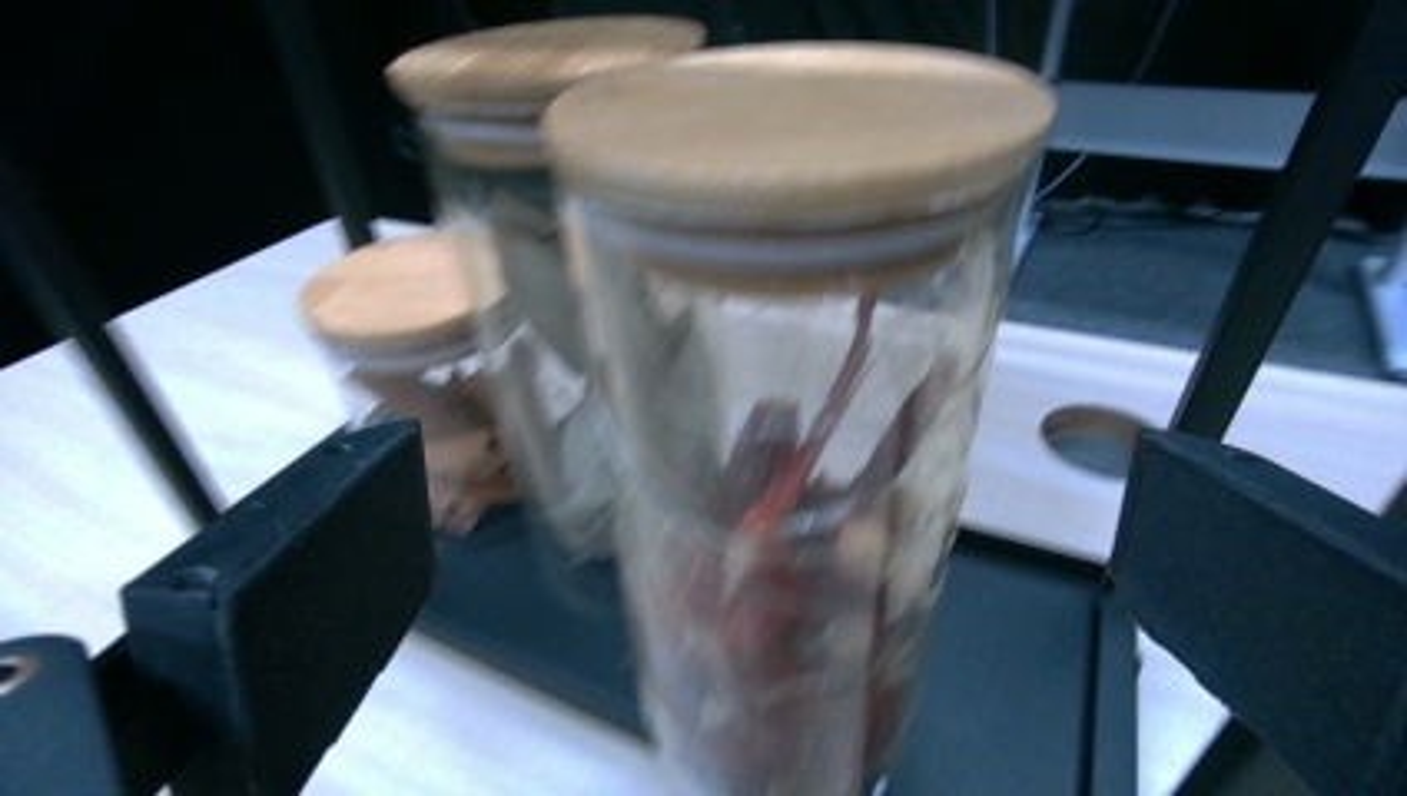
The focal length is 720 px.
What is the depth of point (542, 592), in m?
0.23
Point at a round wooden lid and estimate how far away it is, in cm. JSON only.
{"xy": [509, 64], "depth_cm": 14.1}
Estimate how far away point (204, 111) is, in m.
1.17
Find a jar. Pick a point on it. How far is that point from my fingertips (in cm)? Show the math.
Where the fingertips would meet: at (759, 439), depth ≈ 11.2 cm
Jar: at (389, 306), depth ≈ 20.3 cm
Forward = object depth - fingertip depth = 20.3 - 11.2 = 9.1 cm
Right of the fingertips ≈ -9.7 cm
Down from the fingertips ≈ -3.2 cm
Total distance = √(forward² + right² + down²) = √(9.1² + (-9.7)² + (-3.2)²) = 13.7 cm
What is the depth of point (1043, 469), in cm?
28.4
